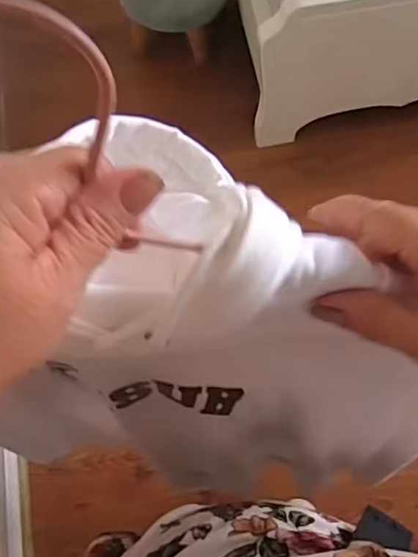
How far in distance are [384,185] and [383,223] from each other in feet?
3.84

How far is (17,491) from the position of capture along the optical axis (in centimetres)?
111.8

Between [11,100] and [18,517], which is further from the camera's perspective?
[11,100]

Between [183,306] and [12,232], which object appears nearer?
[12,232]

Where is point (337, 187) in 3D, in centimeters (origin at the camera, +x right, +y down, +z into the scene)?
(31.4, -22.3, 138.6)

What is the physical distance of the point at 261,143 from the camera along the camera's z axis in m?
1.37

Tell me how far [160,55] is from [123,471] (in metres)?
0.97

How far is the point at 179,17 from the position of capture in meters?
1.33

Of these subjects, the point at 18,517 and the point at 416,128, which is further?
the point at 416,128

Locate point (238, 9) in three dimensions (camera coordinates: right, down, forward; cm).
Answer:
(7.1, -64.2, 135.2)

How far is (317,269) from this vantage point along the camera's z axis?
25.3 centimetres

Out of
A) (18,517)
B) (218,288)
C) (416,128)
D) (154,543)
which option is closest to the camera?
(218,288)

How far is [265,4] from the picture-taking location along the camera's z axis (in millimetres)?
1142

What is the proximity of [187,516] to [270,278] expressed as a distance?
0.779ft

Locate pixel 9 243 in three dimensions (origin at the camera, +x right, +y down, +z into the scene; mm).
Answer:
(-61, -11, 180)

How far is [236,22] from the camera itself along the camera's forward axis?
4.464ft

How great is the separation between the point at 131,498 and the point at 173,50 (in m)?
1.03

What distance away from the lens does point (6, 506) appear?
1.08m

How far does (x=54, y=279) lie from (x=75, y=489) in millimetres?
1073

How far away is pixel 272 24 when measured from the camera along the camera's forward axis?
1.02 m

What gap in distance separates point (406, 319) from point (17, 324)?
0.520 feet

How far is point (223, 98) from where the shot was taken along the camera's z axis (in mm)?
1395

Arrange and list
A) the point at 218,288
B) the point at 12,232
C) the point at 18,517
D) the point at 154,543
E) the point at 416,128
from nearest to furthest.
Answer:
the point at 12,232 → the point at 218,288 → the point at 154,543 → the point at 18,517 → the point at 416,128
